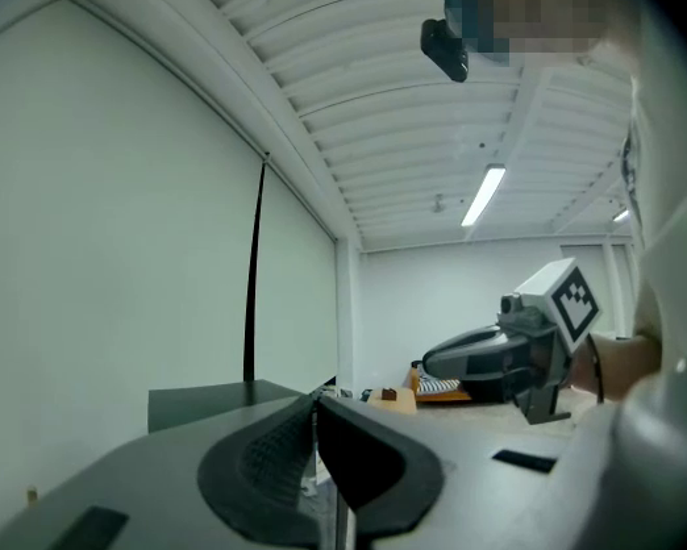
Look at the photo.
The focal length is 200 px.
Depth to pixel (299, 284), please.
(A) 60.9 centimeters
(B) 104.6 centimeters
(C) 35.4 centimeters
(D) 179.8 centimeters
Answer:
D
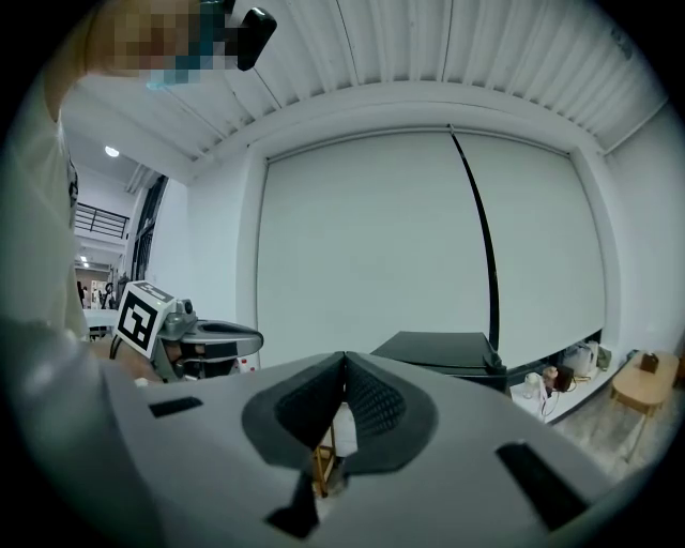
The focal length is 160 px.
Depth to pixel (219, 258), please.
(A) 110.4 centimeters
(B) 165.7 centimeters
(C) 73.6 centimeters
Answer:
A
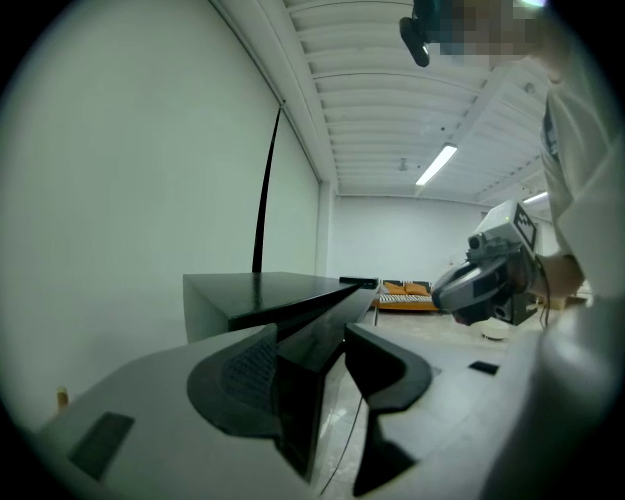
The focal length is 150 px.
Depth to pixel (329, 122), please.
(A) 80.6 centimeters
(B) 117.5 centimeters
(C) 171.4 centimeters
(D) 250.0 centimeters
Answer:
C
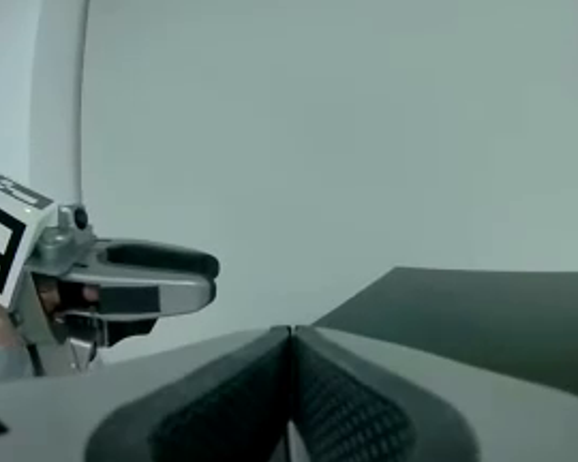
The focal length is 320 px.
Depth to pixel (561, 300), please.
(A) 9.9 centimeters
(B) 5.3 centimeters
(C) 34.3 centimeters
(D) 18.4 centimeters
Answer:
C
